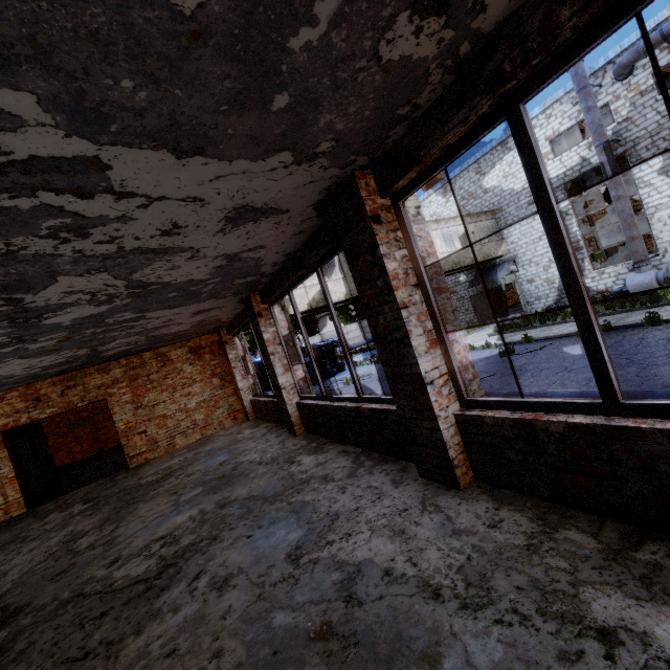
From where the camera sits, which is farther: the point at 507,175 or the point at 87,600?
the point at 507,175

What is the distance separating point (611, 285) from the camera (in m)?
18.1

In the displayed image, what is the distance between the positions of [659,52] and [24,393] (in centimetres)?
2675

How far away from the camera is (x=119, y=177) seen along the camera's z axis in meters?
2.18

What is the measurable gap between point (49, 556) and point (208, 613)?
4.22 m

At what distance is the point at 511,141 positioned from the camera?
20.3 metres

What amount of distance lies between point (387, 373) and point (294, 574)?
6.61ft

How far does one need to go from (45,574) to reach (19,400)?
22.1 ft

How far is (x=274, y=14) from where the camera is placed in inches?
57.9

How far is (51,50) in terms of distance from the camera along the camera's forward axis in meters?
1.32

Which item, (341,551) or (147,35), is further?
(341,551)

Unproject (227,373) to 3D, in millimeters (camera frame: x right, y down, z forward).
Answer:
(-3714, 1322, 11594)

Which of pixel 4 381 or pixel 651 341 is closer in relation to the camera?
pixel 4 381

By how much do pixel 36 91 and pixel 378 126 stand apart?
206cm

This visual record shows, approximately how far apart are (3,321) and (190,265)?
2.27 metres

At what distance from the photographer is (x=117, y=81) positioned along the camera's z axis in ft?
5.03

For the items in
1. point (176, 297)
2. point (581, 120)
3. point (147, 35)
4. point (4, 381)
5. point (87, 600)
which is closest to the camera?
point (147, 35)

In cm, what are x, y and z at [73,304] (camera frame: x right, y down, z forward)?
(-328, -39, 420)

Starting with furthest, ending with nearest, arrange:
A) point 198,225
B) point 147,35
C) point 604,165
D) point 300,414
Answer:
point 604,165, point 300,414, point 198,225, point 147,35

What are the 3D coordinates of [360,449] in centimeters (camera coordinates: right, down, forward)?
(39, 176, 514)

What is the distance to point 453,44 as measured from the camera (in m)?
2.00

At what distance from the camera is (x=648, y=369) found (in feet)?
24.9

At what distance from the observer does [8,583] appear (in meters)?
4.56
